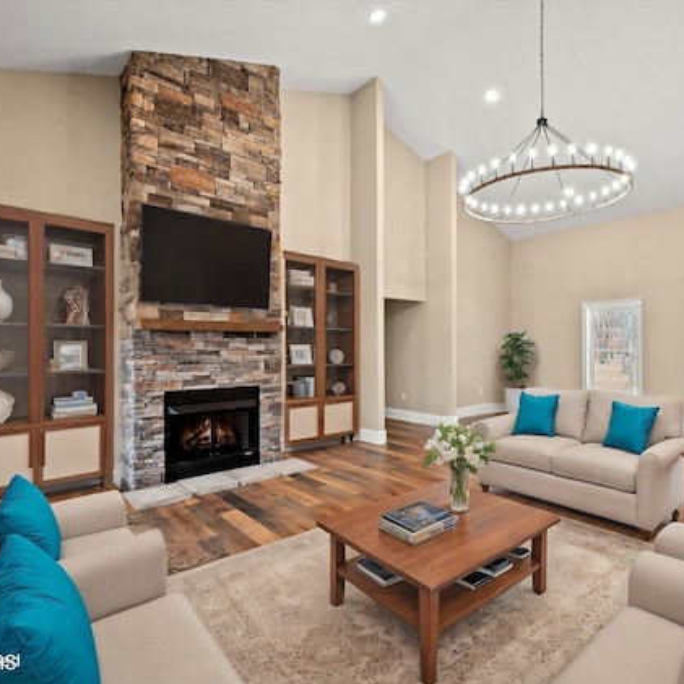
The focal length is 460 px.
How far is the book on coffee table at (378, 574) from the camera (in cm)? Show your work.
Edges: (357, 559), (395, 584)
Real span ≈ 21.9 cm
Span in the image = sqrt((395 - 357)^2 + (584 - 559)^2) = 45 px
Depth = focal length * real span / span in the image = 460 * 21.9 / 45 = 223.9 cm
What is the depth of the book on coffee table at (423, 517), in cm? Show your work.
Edges: (381, 524), (453, 514)
Real span ≈ 37.0 cm
Span in the image = sqrt((453 - 381)^2 + (524 - 514)^2) = 73 px
Depth = focal length * real span / span in the image = 460 * 37.0 / 73 = 233.2 cm
